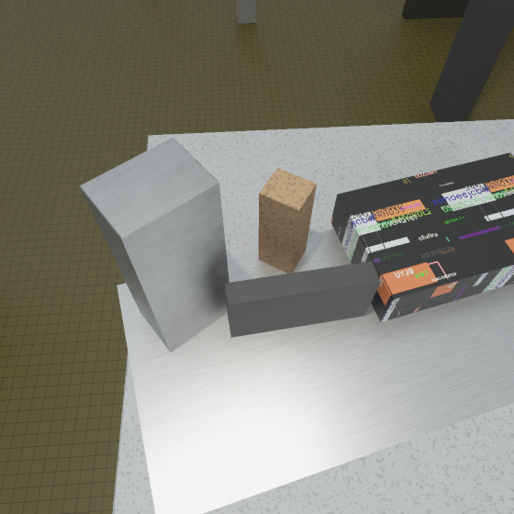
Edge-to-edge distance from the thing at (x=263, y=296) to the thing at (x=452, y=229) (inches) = 0.4
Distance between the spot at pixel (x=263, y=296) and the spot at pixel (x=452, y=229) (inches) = 9.0
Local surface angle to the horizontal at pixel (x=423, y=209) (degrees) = 0
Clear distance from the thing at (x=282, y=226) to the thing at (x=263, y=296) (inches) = 1.6
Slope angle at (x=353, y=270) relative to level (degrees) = 0
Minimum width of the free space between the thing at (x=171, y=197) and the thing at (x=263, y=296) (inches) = 0.2
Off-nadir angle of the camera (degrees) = 33
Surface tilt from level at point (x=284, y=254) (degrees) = 90
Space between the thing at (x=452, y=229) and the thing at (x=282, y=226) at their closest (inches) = 1.8
